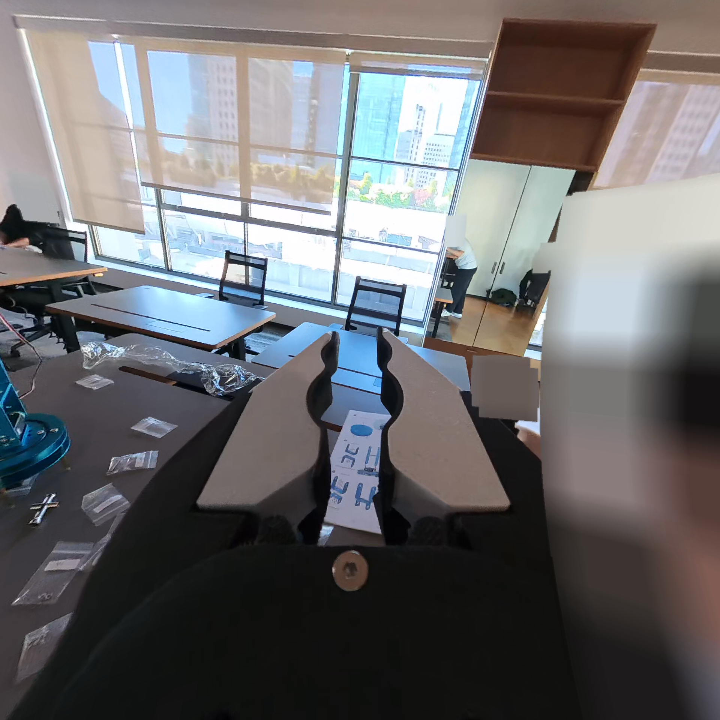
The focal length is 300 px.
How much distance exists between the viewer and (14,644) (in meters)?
0.29

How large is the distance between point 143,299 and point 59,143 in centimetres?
333.5

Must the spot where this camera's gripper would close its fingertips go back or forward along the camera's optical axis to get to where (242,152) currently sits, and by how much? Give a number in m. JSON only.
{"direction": "forward", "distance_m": 3.257}

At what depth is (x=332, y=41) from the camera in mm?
2592

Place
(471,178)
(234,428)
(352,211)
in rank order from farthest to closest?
1. (352,211)
2. (471,178)
3. (234,428)

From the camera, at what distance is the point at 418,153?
3.03 m

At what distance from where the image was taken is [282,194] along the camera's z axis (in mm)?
3494

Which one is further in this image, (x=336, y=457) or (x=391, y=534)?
(x=336, y=457)

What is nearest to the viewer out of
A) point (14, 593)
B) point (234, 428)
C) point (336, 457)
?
point (234, 428)

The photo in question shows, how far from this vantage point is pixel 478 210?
2551mm

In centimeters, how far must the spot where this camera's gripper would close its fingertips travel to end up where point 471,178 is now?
290.0

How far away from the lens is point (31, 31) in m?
3.23

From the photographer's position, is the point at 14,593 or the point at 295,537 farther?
the point at 14,593

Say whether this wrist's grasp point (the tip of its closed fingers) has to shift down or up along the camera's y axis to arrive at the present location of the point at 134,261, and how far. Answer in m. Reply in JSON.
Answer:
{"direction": "up", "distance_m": 1.410}

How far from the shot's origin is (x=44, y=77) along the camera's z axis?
3.42 metres

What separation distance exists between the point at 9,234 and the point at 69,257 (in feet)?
3.79

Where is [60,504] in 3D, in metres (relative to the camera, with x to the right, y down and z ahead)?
(-0.407, 0.197, 0.410)

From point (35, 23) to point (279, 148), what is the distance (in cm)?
276.2

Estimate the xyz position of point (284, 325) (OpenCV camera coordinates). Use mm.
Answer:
(-988, -449, 3950)

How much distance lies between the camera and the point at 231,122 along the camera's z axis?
10.867ft

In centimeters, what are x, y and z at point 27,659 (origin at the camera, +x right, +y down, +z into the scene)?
(-30.5, 27.5, 27.7)

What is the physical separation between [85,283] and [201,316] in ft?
4.68

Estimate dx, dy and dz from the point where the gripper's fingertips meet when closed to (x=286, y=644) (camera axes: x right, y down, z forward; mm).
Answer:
(-10, 54, -110)

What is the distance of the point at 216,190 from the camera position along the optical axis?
364.6 centimetres

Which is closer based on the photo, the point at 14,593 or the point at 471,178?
the point at 14,593

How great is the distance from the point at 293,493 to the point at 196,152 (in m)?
4.62

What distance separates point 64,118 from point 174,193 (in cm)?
142.2
